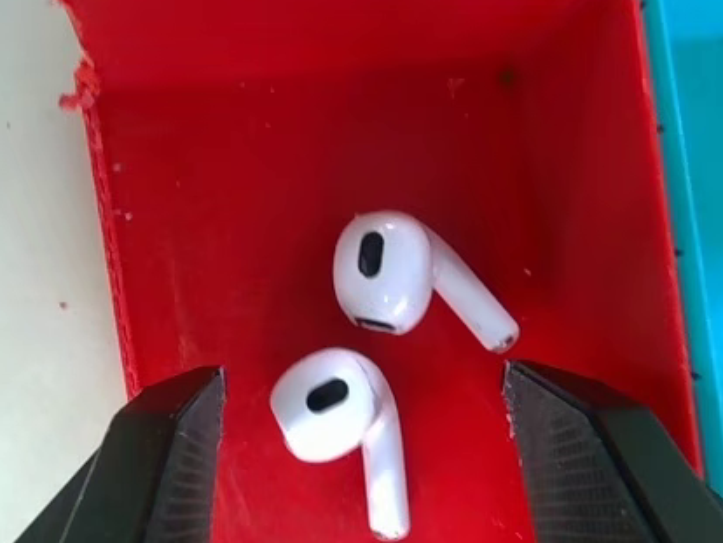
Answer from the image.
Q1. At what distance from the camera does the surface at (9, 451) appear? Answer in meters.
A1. 0.112

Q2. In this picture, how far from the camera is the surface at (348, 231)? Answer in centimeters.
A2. 11.4

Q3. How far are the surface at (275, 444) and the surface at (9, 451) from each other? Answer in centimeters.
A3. 4.5

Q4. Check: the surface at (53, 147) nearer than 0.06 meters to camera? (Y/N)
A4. N

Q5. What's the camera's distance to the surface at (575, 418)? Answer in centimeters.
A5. 8.0

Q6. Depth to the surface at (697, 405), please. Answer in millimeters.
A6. 84

